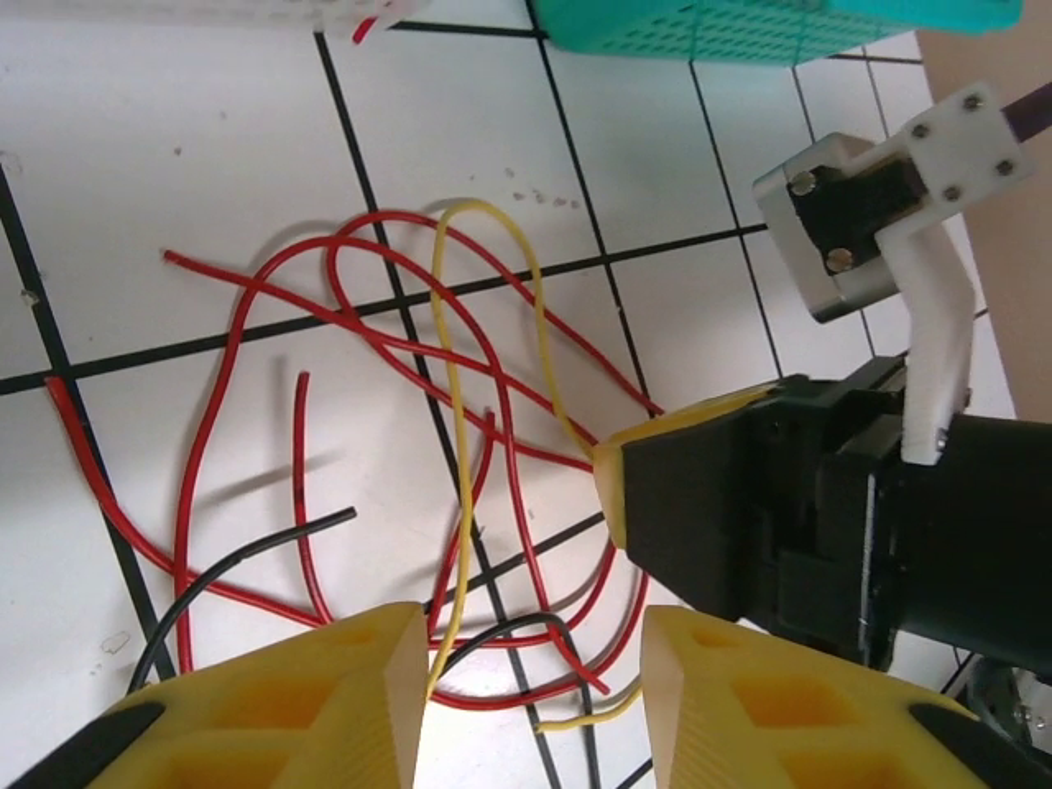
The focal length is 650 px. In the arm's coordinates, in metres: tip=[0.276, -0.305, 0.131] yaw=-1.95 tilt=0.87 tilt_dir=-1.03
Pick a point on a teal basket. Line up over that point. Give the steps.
Teal basket: pixel (753, 32)
Where the gripper would land: (287, 576)
Gap right in the picture ≈ 0.169 m
Gap up in the picture ≈ 0.230 m
Picture right, in the arm's axes = (cos(yaw), sin(yaw)) = (cos(-1.95), sin(-1.95)) = (-0.370, -0.929)
Picture up, in the arm's axes = (-sin(yaw), cos(yaw)) = (0.929, -0.370)
Move = gap right · picture right + gap up · picture up = 0.169 · (-0.370, -0.929) + 0.230 · (0.929, -0.370) = (0.151, -0.242) m
Target = tip + move = (0.276, -0.305) + (0.151, -0.242) = (0.427, -0.547) m
Distance to move = √(0.151² + (-0.242)²) = 0.285 m
Lined up already (within 0.02 m)? 0.285 ≥ 0.02, so no
